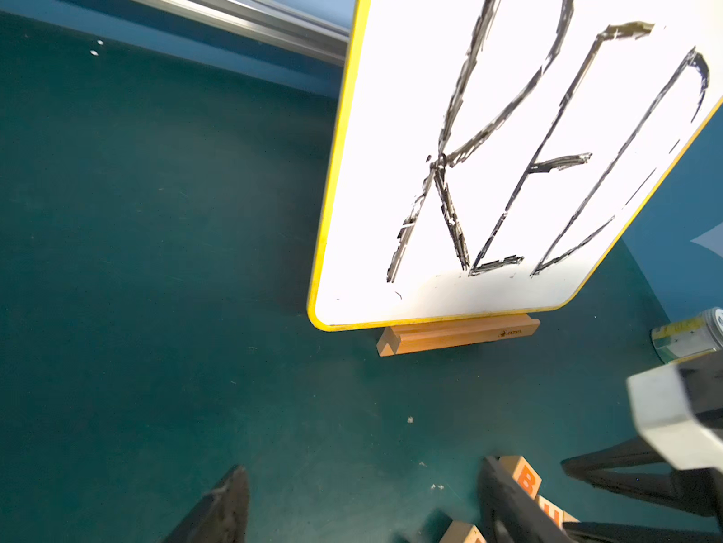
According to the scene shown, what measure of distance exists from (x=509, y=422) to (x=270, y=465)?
0.848 feet

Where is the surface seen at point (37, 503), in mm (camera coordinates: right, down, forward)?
(-200, 133, 179)

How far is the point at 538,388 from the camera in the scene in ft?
1.215

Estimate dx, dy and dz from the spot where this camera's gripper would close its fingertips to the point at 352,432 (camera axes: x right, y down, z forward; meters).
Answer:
(-0.008, 0.080, 0.174)

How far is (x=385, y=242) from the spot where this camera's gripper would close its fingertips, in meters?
0.150

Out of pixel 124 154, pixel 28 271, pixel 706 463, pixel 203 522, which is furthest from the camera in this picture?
pixel 124 154

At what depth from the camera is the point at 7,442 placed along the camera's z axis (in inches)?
7.32

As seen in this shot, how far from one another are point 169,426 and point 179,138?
0.272m

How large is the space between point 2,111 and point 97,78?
8.7 centimetres

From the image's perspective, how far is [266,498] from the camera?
222mm

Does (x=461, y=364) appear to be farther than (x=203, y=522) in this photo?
Yes

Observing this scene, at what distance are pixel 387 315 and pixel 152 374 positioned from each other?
7.53 inches

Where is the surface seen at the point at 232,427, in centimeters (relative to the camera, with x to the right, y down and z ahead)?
(-10.2, 11.5, 23.4)

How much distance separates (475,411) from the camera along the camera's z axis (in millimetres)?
322

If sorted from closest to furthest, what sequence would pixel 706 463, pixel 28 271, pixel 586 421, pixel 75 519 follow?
pixel 706 463, pixel 75 519, pixel 28 271, pixel 586 421

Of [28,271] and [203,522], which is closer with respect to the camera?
[203,522]

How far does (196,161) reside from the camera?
1.081 feet

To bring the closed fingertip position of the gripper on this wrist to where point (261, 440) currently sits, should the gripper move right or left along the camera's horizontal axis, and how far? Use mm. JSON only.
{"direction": "left", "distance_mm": 80}

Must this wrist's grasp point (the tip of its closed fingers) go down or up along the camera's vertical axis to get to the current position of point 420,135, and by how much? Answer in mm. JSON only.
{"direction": "up", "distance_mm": 131}

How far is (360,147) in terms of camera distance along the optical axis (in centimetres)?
17.7

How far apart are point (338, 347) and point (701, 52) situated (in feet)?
1.168

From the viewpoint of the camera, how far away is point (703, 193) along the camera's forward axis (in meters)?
0.529

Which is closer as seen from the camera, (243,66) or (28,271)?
(28,271)

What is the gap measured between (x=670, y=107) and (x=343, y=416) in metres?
0.360

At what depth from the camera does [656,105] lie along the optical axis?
0.793 feet

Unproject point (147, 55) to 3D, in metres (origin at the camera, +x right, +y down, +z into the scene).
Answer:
(-0.251, -0.236, 0.369)

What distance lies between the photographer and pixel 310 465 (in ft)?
0.795
